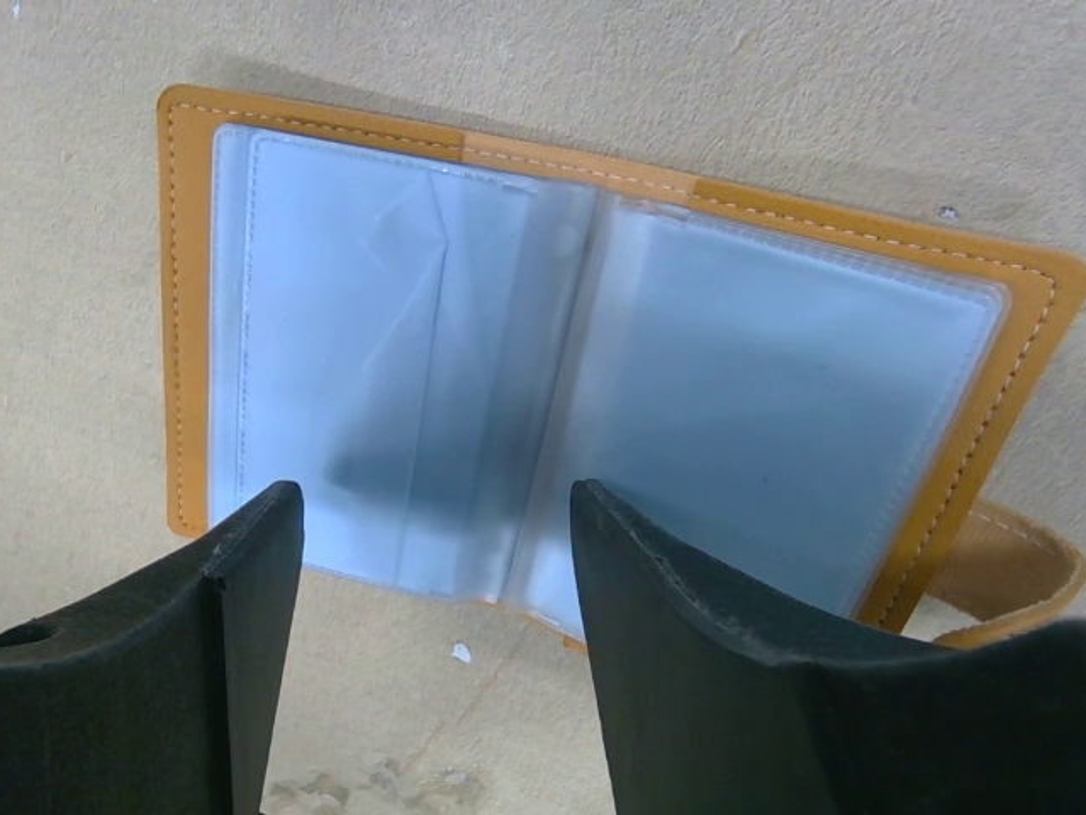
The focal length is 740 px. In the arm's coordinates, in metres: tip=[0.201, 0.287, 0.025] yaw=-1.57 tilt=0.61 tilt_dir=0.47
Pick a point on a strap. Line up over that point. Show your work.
Strap: pixel (1012, 576)
Where the gripper would land: (445, 481)
Error right in the picture ≈ 0.108 m
Error up in the picture ≈ -0.007 m
Picture right, in the arm's axes = (cos(yaw), sin(yaw)) = (cos(-1.57), sin(-1.57)) = (0.001, -1.000)
Picture up, in the arm's axes = (-sin(yaw), cos(yaw)) = (1.000, 0.001)
Move = error right × picture right + error up × picture up = 0.108 × (0.001, -1.000) + (-0.007) × (1.000, 0.001) = (-0.007, -0.108) m
Target = tip + move = (0.201, 0.287) + (-0.007, -0.108) = (0.194, 0.179) m
Distance to move = √((-0.007)² + (-0.108)²) = 0.108 m
Lined up before the move (within 0.02 m)? 0.108 ≥ 0.02, so no
